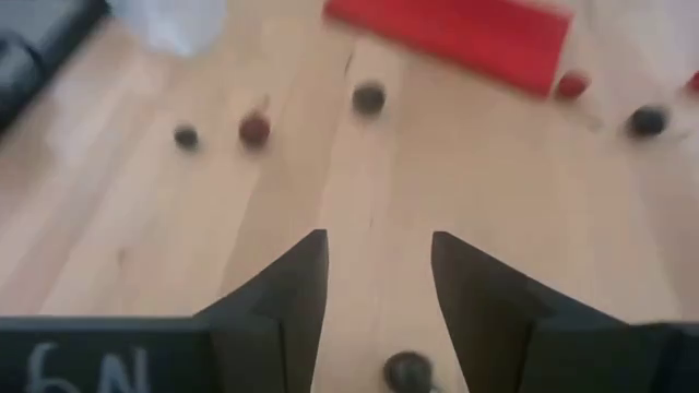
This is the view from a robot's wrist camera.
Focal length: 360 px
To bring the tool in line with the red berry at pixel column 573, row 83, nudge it right.
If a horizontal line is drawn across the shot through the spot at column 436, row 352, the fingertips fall above it.
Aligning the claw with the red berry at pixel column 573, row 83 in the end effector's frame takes 18.3 cm right and 4.2 cm up.
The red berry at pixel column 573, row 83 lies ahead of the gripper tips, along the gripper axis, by 22.5 cm.
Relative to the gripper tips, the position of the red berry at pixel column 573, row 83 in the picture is higher.
